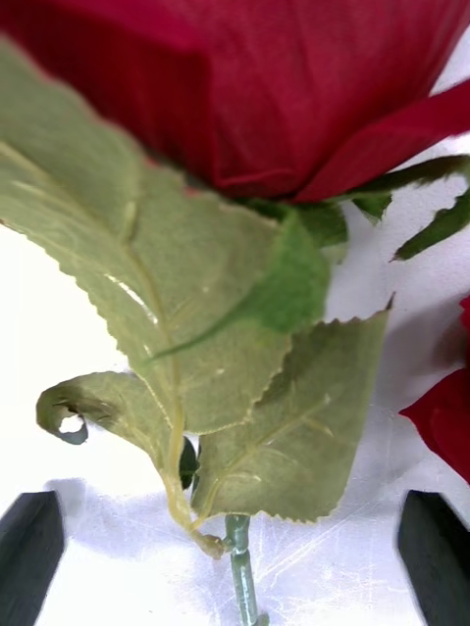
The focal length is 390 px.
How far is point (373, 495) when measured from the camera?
0.112 m

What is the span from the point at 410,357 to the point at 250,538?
0.071 meters

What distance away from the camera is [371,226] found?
0.090 m

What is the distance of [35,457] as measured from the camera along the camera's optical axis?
0.103 meters

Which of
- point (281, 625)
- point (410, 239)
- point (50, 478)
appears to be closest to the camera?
point (410, 239)

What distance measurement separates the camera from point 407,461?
10.9cm

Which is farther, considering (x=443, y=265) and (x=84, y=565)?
(x=84, y=565)

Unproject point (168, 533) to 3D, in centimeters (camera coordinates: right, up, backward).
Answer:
(-2.0, -6.5, -11.2)

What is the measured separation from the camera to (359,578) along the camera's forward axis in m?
0.121

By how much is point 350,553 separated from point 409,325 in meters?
0.074

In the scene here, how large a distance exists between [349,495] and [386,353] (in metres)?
0.045

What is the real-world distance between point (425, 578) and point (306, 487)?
1.71 inches

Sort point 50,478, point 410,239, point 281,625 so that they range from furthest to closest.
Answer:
point 281,625 → point 50,478 → point 410,239

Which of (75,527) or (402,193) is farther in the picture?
(75,527)

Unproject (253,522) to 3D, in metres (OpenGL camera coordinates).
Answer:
(0.005, -0.062, -0.113)

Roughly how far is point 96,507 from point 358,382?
0.288ft

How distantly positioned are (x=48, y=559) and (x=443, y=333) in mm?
116

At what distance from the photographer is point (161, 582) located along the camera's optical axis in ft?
0.385

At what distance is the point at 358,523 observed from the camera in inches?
4.51

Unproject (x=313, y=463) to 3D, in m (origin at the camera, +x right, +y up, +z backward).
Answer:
(0.015, -0.028, -0.072)

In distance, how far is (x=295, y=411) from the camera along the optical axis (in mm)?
69

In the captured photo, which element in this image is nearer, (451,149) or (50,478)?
(451,149)

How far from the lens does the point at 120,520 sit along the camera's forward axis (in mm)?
110
